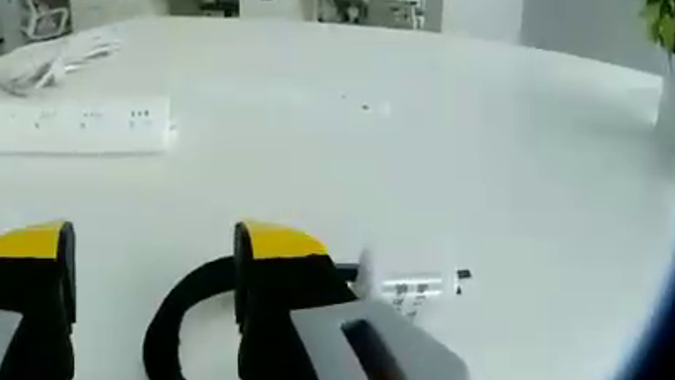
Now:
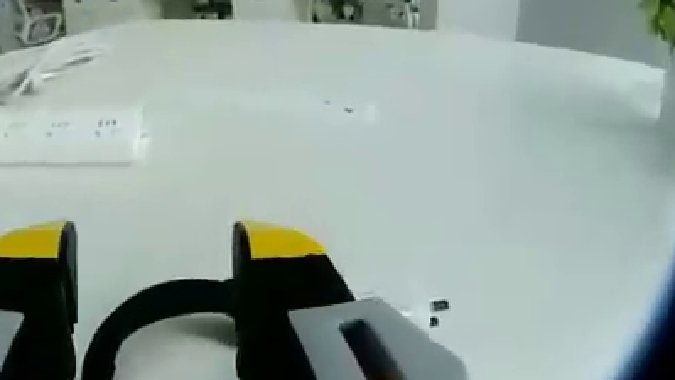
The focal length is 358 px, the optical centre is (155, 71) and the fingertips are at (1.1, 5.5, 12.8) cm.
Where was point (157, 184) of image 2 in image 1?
[188, 174]
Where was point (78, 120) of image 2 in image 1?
[110, 111]
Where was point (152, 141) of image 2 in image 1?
[180, 132]
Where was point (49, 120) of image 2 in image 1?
[80, 111]
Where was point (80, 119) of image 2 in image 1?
[111, 109]
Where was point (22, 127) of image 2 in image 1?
[53, 117]
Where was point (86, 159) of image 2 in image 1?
[119, 149]
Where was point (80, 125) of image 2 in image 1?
[112, 116]
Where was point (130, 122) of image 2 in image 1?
[161, 113]
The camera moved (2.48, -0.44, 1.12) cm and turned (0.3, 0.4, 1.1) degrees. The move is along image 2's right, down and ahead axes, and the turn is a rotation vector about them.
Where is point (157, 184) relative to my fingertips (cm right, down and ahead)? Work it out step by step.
Match in image 1: (188, 174)
Lens distortion: small
Without the rotation = (188, 174) rotated by (-0.3, -0.4, -1.1) degrees = (188, 175)
Disparity in x = 188 - 157 = 31 px
Pixels from centre = 188 - 155 = 33 px
Depth = (focal length * move right - pixels from centre * move ahead) / disparity = (358 * 2.48 - 33 * 1.12) / 31 = (887.84 - 36.96) / 31 = 850.88 / 31 = 27.4 cm
Right of the camera ~ 0.2 cm
Down from the camera ~ 9.0 cm
From the fingertips = (right, down, depth) - fingertips = (0.2, 9.0, 27.4) - (1.1, 5.5, 12.8) = (-0.9, 3.5, 14.6) cm
Is that point where the fingertips would close? no
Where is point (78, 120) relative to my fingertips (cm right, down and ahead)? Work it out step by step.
Match in image 1: (110, 111)
Lens distortion: too large to triangulate
Estimated depth ~ 32.4 cm
Right of the camera ~ -7.1 cm
Down from the camera ~ 4.6 cm
From the fingertips = (right, down, depth) - fingertips = (-7.1, 4.6, 32.4) - (1.1, 5.5, 12.8) = (-8.2, -0.9, 19.6) cm
Is that point where the fingertips would close? no
